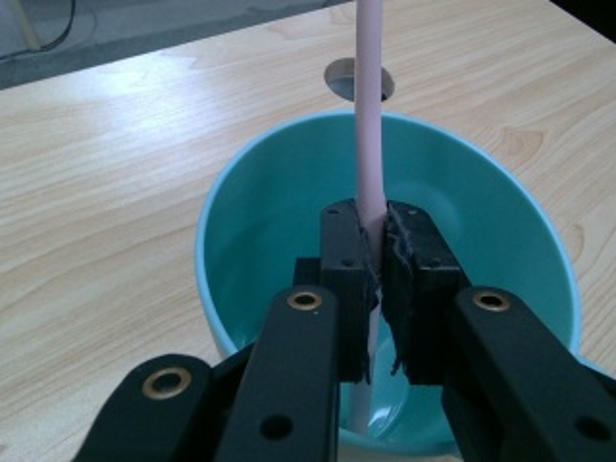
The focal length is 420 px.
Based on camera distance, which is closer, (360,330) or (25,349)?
(360,330)

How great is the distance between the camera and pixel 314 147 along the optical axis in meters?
0.12

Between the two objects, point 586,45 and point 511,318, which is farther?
point 586,45

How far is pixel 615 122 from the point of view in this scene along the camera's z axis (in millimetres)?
302

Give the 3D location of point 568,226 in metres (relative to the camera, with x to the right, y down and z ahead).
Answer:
(0.155, -0.003, 0.239)

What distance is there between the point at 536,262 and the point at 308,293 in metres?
0.07

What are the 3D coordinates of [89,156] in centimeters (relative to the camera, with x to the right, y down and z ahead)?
(-11.7, -4.0, 22.9)

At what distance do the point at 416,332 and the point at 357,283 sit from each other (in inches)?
0.60

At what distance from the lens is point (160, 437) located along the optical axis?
52mm

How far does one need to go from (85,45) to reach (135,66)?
1.24 meters

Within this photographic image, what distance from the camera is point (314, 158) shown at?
4.97 inches

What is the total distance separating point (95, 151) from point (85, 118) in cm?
2.7

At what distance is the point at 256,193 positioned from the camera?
11.9cm

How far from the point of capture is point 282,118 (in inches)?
10.34

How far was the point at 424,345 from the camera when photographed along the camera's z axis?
8.0cm

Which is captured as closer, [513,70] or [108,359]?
[108,359]

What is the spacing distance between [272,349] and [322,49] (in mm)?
290

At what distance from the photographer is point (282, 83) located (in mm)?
281

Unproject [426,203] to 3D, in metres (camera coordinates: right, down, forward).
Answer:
(0.039, -0.009, 0.135)

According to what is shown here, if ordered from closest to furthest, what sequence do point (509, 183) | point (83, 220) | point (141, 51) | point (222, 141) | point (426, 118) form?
1. point (509, 183)
2. point (83, 220)
3. point (222, 141)
4. point (426, 118)
5. point (141, 51)

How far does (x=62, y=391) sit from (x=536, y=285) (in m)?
0.17

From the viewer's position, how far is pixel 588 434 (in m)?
0.05

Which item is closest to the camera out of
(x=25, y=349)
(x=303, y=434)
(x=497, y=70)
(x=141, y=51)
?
(x=303, y=434)
